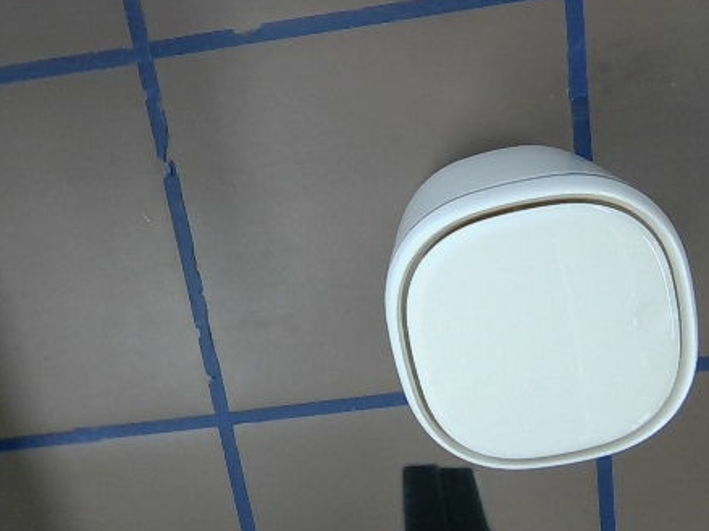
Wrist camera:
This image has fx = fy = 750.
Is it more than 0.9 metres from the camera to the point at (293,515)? nope
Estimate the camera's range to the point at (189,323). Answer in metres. 0.478 metres
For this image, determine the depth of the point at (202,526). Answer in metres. 0.525 metres
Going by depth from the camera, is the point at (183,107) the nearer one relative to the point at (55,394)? yep
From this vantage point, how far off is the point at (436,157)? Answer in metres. 0.431 metres
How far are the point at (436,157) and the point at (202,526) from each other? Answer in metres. 0.301 metres
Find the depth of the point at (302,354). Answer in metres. 0.478 metres
